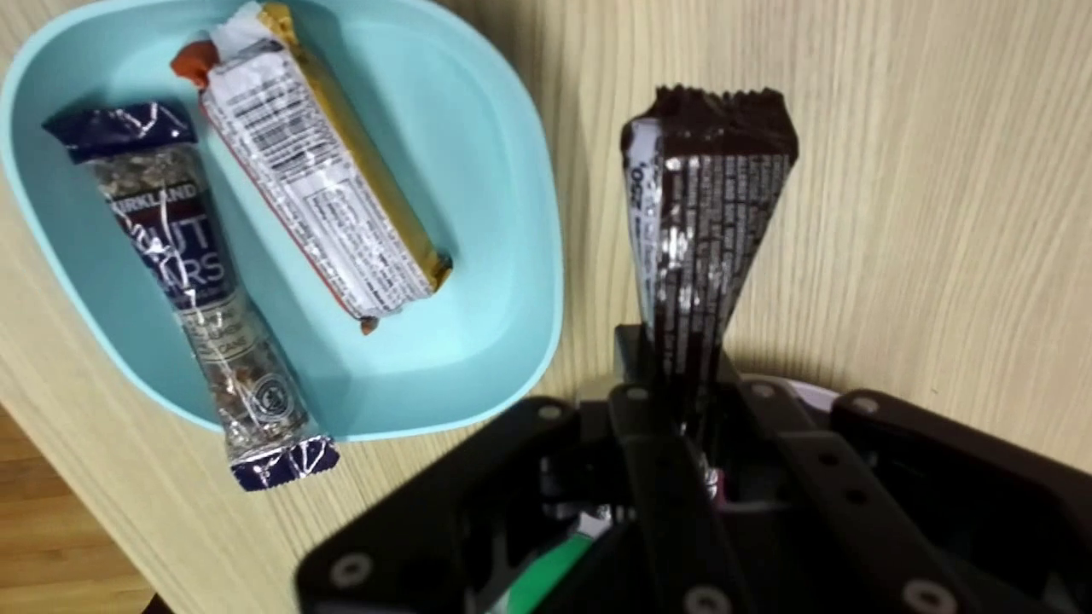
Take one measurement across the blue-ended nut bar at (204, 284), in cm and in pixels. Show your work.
Actual span ≈ 16.5 cm
Edge pixels: (108, 109), (308, 474)
Span in pixels = √((308 - 108)² + (474 - 109)²) = 416 px
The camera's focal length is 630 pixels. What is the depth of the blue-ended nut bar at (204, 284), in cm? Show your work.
Depth = focal length · actual span / span in pixels = 630 · 16.5 / 416 = 25.0 cm
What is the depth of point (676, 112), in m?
0.116
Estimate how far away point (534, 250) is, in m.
0.255
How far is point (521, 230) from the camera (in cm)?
25.9
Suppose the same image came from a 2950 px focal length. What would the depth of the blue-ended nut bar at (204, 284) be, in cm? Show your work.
Depth = focal length · actual span / span in pixels = 2950 · 16.5 / 416 = 117.0 cm
